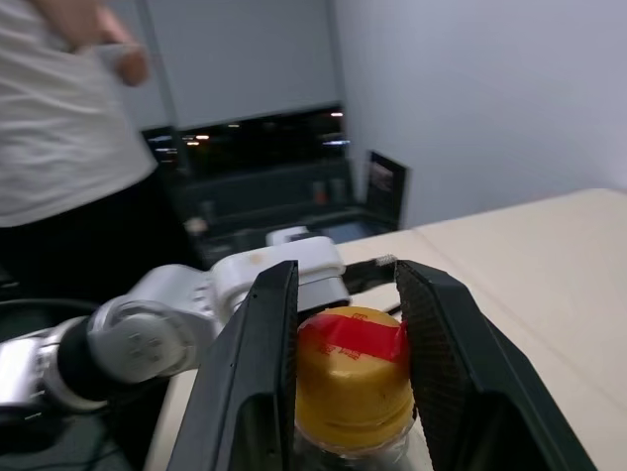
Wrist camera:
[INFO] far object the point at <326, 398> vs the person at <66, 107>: person at <66, 107>
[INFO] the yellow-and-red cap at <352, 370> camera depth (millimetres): 85
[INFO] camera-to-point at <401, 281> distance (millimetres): 94
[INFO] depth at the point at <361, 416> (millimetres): 86
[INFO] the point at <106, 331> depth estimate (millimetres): 218
